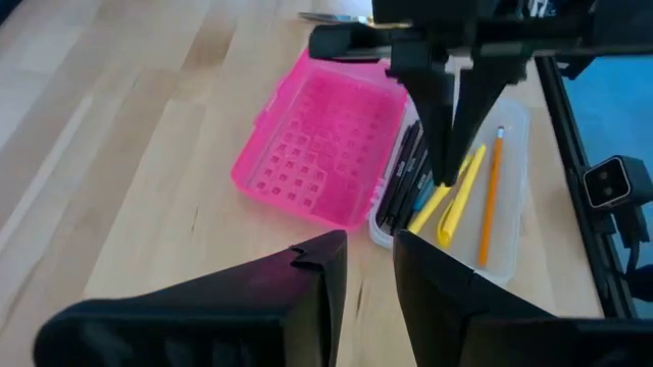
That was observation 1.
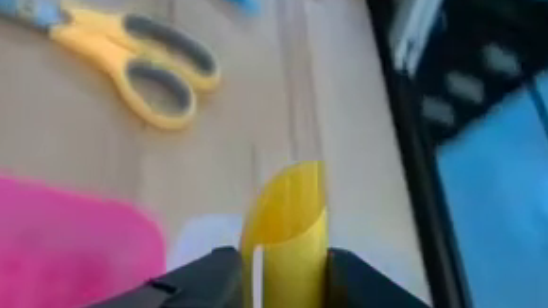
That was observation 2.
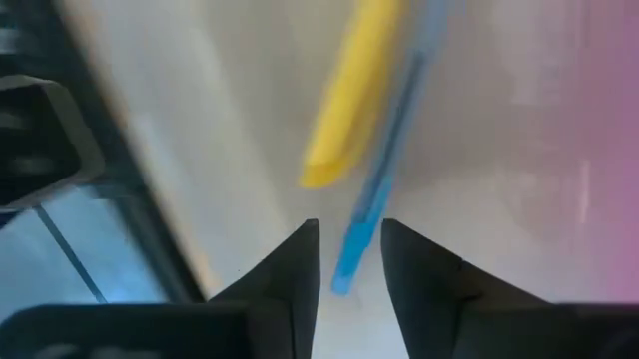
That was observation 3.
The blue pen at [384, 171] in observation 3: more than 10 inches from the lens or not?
no
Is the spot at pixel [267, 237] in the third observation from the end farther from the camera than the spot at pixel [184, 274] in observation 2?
yes
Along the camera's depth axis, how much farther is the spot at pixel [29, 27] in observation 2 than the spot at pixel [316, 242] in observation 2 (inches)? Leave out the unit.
8.4
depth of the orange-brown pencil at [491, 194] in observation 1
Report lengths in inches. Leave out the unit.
13.4
